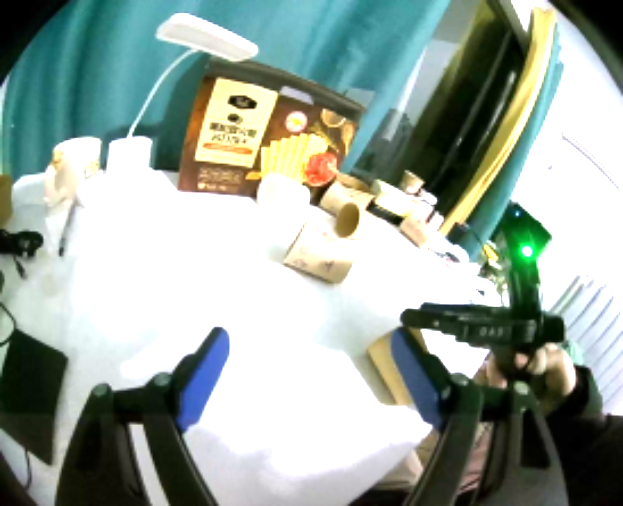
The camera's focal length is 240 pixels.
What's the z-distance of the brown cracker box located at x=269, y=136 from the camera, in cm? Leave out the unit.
38.2
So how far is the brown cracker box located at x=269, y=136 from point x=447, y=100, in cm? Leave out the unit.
122.3
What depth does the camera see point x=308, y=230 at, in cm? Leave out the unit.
30.4
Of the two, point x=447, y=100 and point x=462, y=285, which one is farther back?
point x=447, y=100
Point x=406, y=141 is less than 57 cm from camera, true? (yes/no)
No.
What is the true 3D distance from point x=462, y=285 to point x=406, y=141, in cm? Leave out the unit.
102.5
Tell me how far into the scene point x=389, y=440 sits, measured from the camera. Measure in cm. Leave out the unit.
18.7
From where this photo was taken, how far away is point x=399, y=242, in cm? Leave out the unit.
58.0
